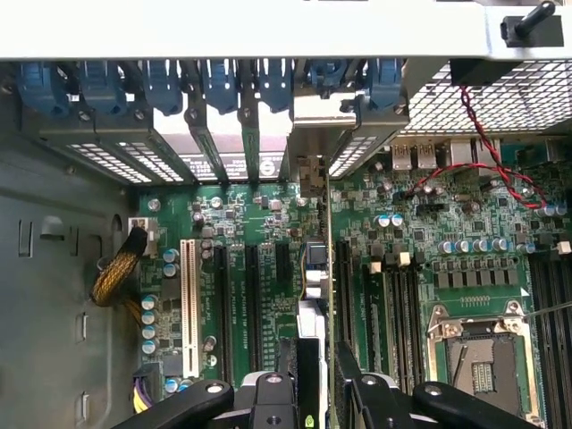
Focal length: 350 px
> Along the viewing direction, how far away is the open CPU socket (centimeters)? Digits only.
24.3
